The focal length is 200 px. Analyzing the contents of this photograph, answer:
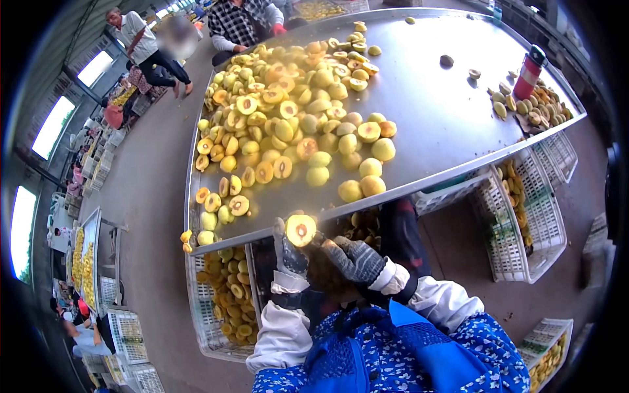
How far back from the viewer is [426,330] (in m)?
0.201

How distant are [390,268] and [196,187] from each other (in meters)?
0.665

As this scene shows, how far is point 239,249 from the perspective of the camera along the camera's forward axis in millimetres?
729

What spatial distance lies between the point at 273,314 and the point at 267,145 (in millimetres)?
494

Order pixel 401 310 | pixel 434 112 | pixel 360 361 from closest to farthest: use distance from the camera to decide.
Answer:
1. pixel 360 361
2. pixel 401 310
3. pixel 434 112

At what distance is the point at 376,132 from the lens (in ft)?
1.654

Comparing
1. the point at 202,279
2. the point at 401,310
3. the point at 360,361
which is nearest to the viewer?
the point at 360,361

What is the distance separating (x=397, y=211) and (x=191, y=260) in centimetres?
83.2

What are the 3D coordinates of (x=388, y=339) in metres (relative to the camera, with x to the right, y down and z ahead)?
(0.124, 0.241, 0.252)

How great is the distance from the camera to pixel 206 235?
550 millimetres

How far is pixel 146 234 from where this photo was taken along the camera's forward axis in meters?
1.153

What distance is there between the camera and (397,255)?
1.354 ft

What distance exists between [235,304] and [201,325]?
20.0 centimetres

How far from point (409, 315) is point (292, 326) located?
0.662ft

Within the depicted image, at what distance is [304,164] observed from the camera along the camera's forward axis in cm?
58.4

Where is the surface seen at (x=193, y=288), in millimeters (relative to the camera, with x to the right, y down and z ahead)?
(-517, 408, 688)

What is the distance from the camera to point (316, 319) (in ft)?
1.448

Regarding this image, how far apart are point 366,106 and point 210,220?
625 mm

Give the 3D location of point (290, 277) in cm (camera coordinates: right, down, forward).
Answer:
(-4.2, 14.8, 33.1)

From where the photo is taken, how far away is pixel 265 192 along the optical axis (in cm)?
58.6

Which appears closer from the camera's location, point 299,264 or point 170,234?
point 299,264

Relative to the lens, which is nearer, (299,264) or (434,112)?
(299,264)
